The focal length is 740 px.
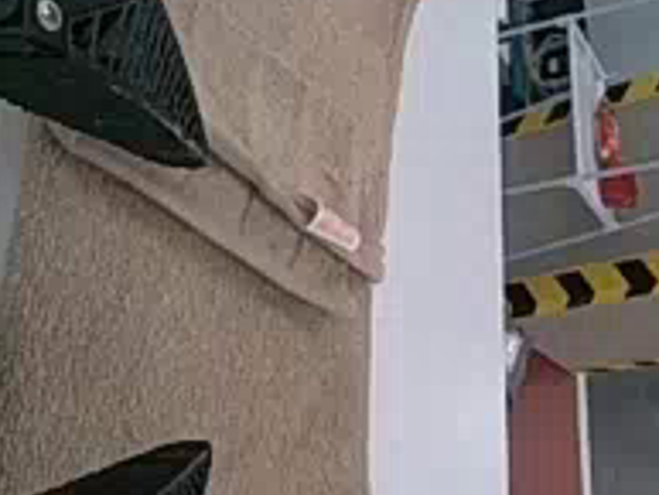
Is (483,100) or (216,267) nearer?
(216,267)

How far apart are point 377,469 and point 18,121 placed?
20.3cm

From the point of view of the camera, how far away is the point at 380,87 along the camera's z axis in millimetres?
375

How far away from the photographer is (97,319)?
230 millimetres

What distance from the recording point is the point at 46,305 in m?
0.22

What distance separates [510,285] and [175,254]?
6.906ft

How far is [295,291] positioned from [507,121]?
2369 millimetres

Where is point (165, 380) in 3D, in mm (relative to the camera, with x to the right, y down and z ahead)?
(-49, 42, 243)

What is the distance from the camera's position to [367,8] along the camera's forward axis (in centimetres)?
37.9

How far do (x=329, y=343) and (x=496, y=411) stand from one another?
0.592 ft

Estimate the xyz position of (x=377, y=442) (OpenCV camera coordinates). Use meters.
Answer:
(0.023, 0.091, 0.343)

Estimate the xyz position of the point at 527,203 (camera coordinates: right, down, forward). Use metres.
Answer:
(0.630, -0.143, 2.310)

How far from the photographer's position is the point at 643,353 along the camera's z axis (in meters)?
2.50

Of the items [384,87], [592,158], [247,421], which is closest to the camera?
[247,421]

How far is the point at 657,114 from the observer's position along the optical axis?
2.18 m

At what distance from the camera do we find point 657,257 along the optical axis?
199.8 centimetres

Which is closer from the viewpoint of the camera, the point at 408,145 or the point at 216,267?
the point at 216,267

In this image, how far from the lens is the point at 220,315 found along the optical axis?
26.7cm

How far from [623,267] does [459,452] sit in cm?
183.4

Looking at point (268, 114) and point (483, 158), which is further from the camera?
point (483, 158)

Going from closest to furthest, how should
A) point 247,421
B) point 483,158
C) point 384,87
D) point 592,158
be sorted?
point 247,421, point 384,87, point 483,158, point 592,158

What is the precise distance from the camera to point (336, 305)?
312 mm

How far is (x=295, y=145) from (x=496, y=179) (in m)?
0.24
